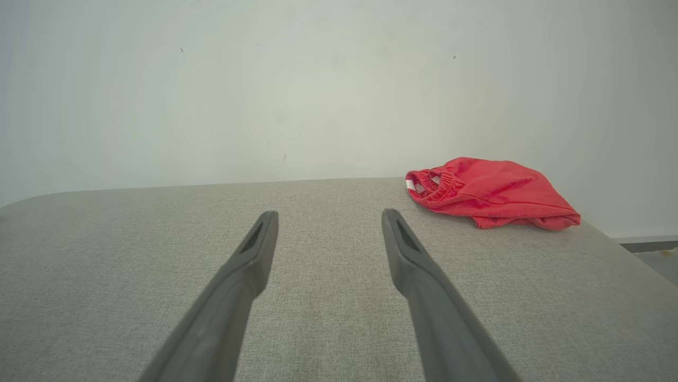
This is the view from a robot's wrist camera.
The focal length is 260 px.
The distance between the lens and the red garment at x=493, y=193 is 32.5 cm.
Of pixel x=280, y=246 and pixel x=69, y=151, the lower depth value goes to pixel x=280, y=246.
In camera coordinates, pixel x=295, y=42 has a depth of 52.8 cm.
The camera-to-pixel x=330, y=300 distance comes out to 23.2 cm.
